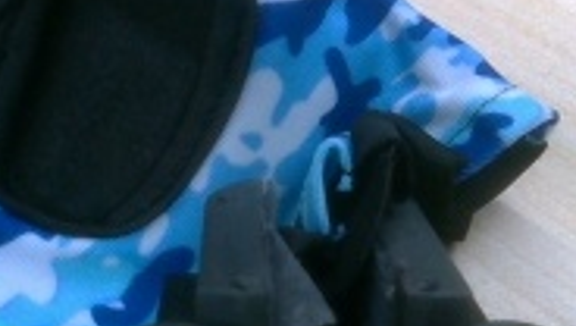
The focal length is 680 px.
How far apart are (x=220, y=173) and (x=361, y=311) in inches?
1.02

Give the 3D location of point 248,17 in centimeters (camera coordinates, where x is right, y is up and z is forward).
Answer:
(-0.6, 2.1, 10.0)

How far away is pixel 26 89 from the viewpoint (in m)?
0.111

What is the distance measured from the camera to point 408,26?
0.092 meters

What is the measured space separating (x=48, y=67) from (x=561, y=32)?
9.6cm

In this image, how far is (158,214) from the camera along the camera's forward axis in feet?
0.301

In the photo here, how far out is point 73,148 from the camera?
0.110m

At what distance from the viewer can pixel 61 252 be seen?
0.102 m

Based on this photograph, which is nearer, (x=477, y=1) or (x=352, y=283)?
(x=352, y=283)

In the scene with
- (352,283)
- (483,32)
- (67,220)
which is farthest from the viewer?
(483,32)

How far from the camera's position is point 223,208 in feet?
0.278

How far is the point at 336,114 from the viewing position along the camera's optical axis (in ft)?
0.300

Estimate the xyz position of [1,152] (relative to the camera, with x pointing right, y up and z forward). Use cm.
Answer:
(-4.8, 0.2, 11.0)

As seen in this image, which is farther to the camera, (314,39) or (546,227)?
(546,227)

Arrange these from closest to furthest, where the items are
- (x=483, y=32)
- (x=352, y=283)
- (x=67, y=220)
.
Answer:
(x=352, y=283)
(x=67, y=220)
(x=483, y=32)

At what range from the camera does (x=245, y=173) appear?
0.090 metres

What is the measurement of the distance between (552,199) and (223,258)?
0.230 feet

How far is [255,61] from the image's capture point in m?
0.099

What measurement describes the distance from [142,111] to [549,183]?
0.234 ft

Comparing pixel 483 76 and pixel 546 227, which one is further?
pixel 546 227

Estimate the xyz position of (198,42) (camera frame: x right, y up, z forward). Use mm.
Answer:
(-14, 18, 102)

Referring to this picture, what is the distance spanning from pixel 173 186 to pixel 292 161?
0.017 metres

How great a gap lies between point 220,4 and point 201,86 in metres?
0.012
